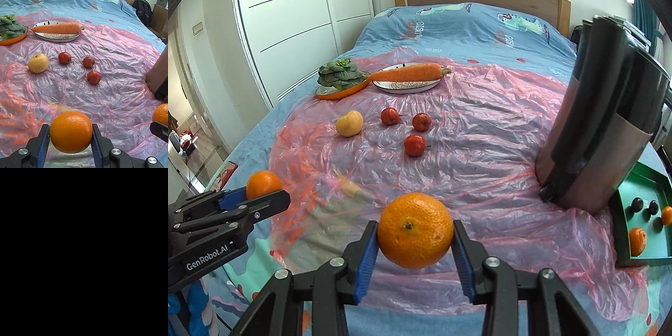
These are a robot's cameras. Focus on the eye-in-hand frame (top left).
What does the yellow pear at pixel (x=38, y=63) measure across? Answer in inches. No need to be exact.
The breadth of the yellow pear at pixel (x=38, y=63) is about 2 in.
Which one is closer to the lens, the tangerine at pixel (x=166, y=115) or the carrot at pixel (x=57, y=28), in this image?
Of the tangerine at pixel (x=166, y=115) and the carrot at pixel (x=57, y=28), the one in front from the camera's view is the tangerine.
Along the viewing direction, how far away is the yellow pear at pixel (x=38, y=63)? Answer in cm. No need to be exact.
The range from the camera to the yellow pear at pixel (x=38, y=63) is 28 cm.
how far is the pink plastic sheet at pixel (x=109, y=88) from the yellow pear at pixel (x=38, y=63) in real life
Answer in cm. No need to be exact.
The distance from the yellow pear at pixel (x=38, y=63) to the pink plastic sheet at pixel (x=109, y=88) is 18 cm.
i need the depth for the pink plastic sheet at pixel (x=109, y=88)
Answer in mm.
From the viewpoint of this photo, the pink plastic sheet at pixel (x=109, y=88) is 297 mm away.
